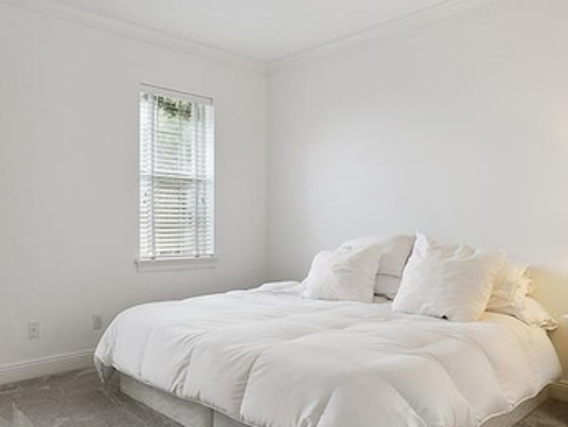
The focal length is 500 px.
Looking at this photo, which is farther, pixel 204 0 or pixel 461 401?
pixel 204 0

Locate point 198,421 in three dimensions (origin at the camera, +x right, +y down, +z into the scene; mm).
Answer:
(-442, 1056, 2474)

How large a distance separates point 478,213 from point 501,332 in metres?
1.21

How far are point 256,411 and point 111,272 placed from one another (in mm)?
2165

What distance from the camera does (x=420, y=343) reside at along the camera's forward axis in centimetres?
238

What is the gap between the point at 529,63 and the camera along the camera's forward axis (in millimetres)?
3578

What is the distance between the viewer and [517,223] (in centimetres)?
359

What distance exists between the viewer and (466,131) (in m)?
3.83

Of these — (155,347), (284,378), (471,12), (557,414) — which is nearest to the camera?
(284,378)

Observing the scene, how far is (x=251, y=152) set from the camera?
493 centimetres

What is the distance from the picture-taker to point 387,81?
4.23 meters

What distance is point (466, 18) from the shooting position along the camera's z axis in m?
3.83

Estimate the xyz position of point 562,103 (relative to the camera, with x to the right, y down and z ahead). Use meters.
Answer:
(1.70, -0.68, 3.45)

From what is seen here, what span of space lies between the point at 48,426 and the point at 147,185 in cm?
209

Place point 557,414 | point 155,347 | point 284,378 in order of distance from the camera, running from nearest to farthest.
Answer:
1. point 284,378
2. point 155,347
3. point 557,414

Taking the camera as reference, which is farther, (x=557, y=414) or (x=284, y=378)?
(x=557, y=414)

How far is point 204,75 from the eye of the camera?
449 centimetres

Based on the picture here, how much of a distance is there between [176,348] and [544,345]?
2.06 meters

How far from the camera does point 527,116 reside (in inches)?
141

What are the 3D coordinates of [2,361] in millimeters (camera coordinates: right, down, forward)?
(-1891, 995, 3092)

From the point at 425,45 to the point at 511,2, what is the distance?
23.6 inches

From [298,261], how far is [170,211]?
1319 millimetres

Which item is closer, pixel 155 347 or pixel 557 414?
pixel 155 347
